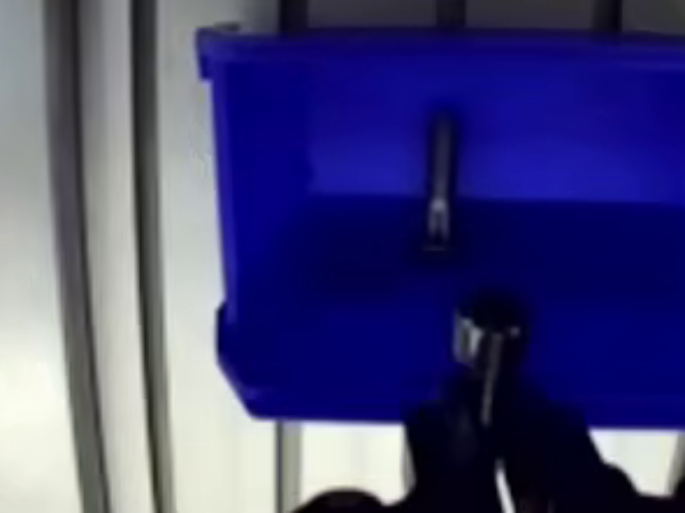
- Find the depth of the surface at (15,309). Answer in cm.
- 30.8 cm from the camera.
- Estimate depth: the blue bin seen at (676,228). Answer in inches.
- It's roughly 11.0 in from the lens.
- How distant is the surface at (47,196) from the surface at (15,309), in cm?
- Around 4.6 cm.
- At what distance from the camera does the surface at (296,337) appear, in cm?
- I'd estimate 26.2 cm.
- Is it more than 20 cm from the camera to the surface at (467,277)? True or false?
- True.
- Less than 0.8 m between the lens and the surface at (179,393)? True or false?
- True.
